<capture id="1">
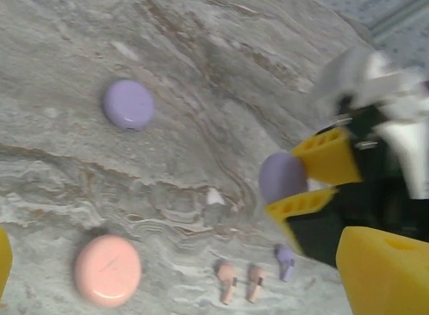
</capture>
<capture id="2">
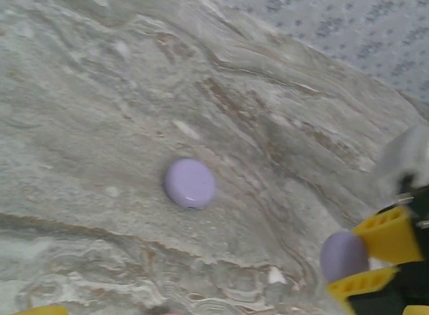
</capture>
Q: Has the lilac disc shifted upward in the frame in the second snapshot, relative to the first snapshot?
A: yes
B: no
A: B: no
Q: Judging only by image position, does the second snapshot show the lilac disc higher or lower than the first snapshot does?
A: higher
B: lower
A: B: lower
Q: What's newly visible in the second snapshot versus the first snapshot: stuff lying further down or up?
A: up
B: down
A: A: up
